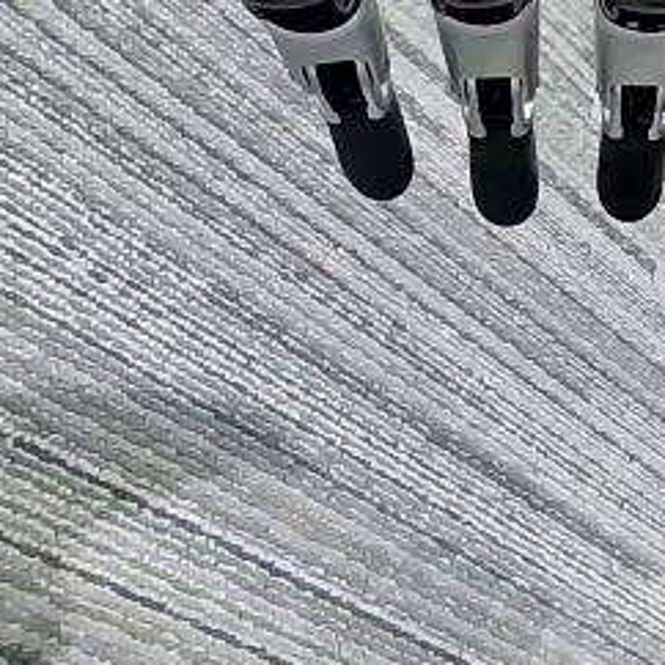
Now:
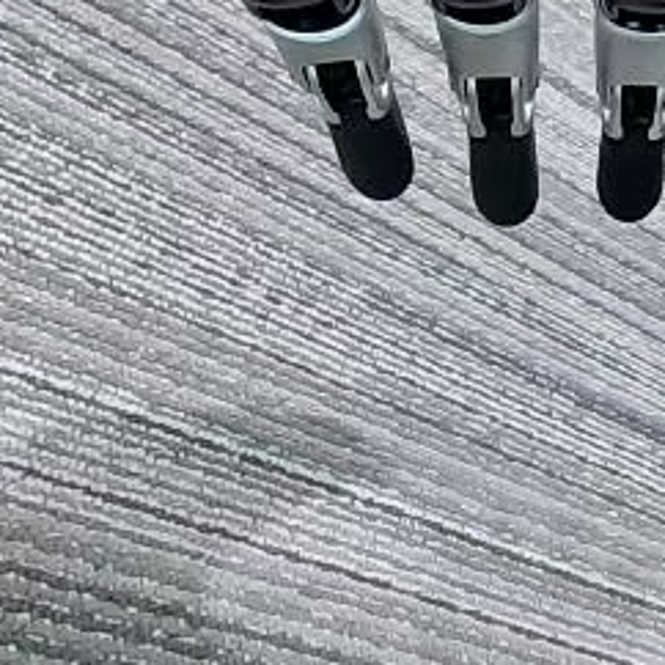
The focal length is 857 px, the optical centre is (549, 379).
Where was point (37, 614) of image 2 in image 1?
out of view
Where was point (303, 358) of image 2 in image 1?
[118, 344]
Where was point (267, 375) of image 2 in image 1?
[70, 355]
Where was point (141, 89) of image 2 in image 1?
out of view
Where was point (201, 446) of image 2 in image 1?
out of view
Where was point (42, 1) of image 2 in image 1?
out of view
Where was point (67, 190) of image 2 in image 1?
out of view
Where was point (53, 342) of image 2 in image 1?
out of view
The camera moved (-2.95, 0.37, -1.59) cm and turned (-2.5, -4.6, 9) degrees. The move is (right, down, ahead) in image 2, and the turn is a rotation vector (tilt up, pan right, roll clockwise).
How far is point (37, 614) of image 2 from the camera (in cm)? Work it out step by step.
In image 1: out of view, so can't triangulate
Depth ≈ 22.1 cm
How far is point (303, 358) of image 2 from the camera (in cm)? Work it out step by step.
In image 1: (118, 344)
Lens distortion: small
With the camera's turn undone = (118, 344) rotated by (2.5, 4.6, -9) degrees = (197, 369)
Shift in x = 197 - 303 = -106 px
Pixels from centre = 197 - 549 = -352 px
Depth = (focal length × move right - pixels from centre × move ahead) / shift = (857 × (-2.95) - (-352) × (-1.59)) / (-106) = (-2528.15 - 559.68) / (-106) = -3087.83 / (-106) = 29.1 cm
